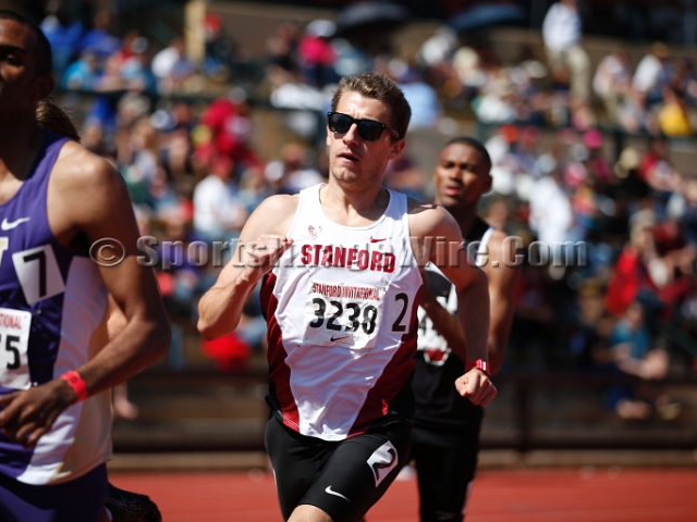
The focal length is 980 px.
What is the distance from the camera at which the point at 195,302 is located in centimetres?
1159

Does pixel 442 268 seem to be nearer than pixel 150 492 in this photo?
Yes

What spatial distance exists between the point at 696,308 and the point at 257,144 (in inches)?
284

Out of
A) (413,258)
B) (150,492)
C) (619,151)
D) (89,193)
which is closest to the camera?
(89,193)

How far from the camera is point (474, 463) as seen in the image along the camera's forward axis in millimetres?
5453

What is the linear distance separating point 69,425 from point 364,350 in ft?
4.48

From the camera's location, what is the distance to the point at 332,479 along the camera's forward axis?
159 inches

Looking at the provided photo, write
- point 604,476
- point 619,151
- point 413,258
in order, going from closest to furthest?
1. point 413,258
2. point 604,476
3. point 619,151

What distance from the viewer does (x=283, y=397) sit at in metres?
4.31

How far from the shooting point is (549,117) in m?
17.9

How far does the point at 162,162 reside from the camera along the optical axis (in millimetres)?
12630

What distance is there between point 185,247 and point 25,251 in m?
8.37

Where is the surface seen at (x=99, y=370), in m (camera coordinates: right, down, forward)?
(-0.81, 0.36, 3.17)

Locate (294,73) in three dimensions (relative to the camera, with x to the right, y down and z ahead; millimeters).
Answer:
(-852, -2968, 15484)

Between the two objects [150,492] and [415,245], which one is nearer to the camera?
[415,245]

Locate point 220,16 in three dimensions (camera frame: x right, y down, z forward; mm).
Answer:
(-2379, -4546, 18209)

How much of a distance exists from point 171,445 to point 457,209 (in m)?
6.24

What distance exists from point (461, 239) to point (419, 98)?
11.9 meters

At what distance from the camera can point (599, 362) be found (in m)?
13.6

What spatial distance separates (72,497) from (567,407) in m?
10.2

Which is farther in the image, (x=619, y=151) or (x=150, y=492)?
(x=619, y=151)

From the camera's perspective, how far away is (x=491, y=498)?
1025 cm

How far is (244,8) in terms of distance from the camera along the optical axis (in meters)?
18.8
